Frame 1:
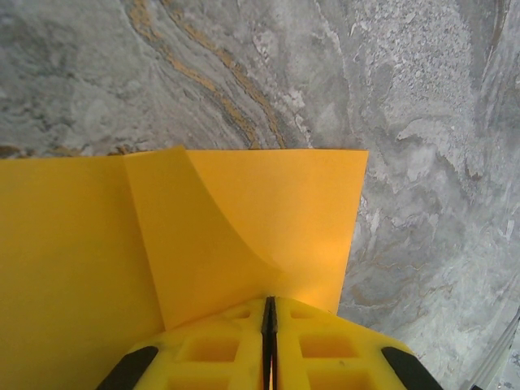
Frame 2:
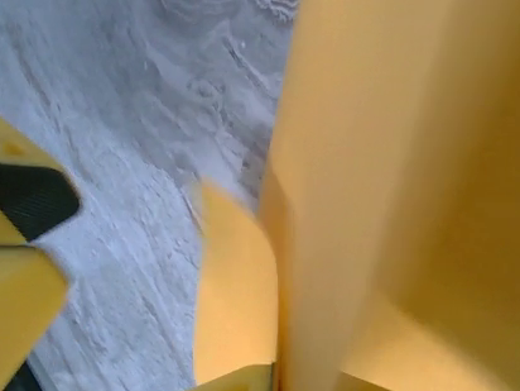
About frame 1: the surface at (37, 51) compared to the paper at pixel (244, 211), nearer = The surface at (37, 51).
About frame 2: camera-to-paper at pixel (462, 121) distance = 87 millimeters.
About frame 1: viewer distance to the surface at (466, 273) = 235 millimeters.
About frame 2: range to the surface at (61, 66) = 231 millimeters.
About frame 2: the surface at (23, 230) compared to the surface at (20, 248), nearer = The surface at (20, 248).
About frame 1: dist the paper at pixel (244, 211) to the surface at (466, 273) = 229 millimeters.
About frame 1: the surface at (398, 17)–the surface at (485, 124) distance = 116 millimeters.
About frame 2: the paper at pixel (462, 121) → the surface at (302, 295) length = 60 millimeters.
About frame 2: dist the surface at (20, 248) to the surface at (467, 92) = 90 millimeters.
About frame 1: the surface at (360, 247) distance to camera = 122 millimeters.
